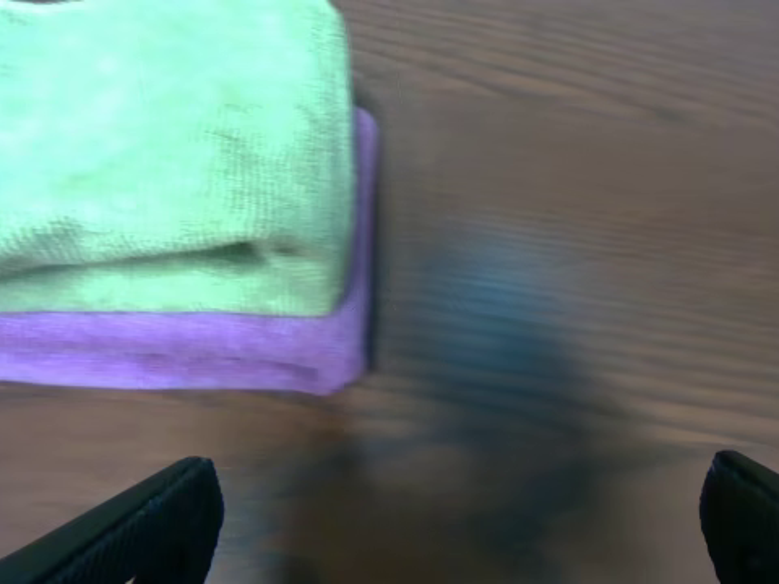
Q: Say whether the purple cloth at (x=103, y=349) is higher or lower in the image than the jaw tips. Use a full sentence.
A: In the image, the purple cloth at (x=103, y=349) appears higher than the jaw tips.
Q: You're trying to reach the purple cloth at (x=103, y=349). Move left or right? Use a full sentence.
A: With respect to the fingers, the purple cloth at (x=103, y=349) is located on the left.
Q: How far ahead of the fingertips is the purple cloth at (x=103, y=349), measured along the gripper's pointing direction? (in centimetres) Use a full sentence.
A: The approach-axis offset between the TCP and the purple cloth at (x=103, y=349) is 6.8 centimetres.
